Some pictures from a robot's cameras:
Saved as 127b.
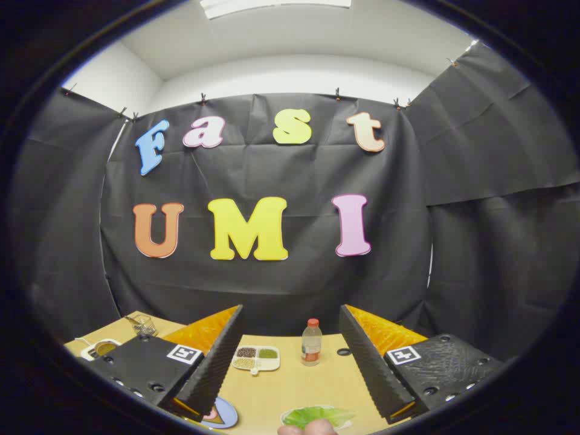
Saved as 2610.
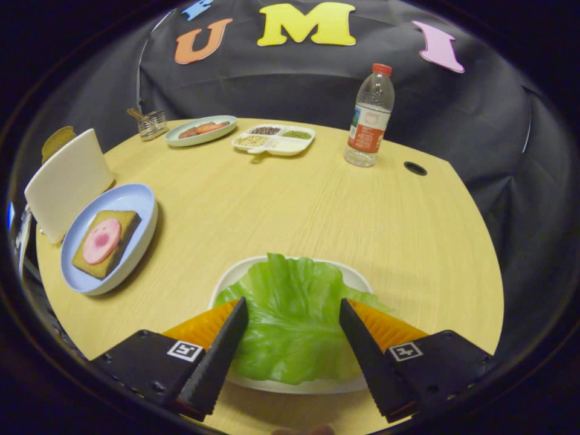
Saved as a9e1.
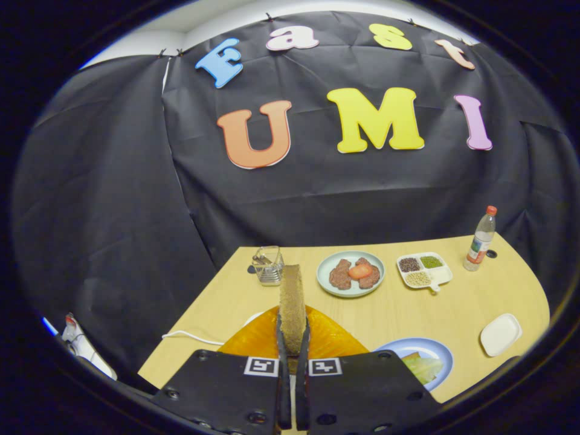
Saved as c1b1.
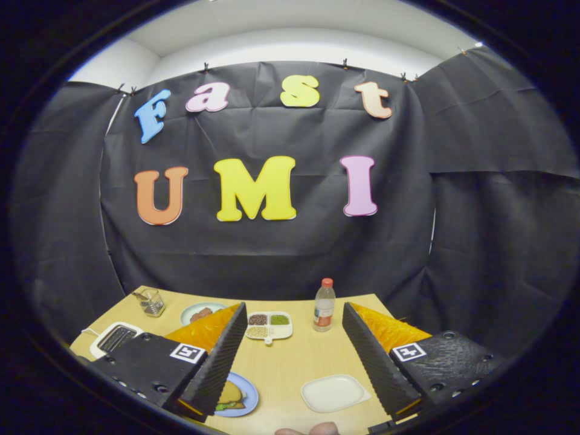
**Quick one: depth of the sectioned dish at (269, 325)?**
It's about 0.556 meters away.

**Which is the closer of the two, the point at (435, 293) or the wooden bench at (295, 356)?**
The wooden bench at (295, 356).

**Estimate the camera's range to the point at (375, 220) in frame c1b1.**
0.844 meters from the camera.

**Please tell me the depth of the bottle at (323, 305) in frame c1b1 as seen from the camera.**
I'd say 0.504 meters.

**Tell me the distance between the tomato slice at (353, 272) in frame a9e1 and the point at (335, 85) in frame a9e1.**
Estimated: 0.772 meters.

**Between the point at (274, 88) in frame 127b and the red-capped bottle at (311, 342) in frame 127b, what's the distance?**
Just about 1.345 meters.

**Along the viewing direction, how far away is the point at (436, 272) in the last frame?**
Looks like 0.752 meters.

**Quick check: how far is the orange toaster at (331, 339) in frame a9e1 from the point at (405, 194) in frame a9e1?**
About 0.748 meters, straight-line.

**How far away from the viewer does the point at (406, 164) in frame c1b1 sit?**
0.789 meters.

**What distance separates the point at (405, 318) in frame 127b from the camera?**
0.743 meters.

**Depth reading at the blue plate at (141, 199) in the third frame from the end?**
It's roughly 0.242 meters from the lens.

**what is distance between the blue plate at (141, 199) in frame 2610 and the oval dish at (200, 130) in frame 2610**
Estimated: 0.305 meters.

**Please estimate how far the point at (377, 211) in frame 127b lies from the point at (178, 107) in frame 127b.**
The distance is about 1.350 meters.

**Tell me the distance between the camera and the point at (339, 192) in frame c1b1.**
Close to 0.823 meters.

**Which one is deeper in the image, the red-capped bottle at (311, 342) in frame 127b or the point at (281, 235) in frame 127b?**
The point at (281, 235) in frame 127b, I'd say.

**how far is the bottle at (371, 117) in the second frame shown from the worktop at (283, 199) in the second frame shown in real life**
The distance is about 0.208 meters.

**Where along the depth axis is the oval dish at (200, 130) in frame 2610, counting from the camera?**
Somewhere near 0.436 meters.

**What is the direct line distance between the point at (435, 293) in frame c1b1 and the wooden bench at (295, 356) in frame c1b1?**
They're about 0.805 meters apart.

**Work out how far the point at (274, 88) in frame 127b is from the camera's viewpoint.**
About 0.884 meters from the camera.

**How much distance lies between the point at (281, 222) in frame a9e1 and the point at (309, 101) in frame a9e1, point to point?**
The distance is about 0.583 meters.

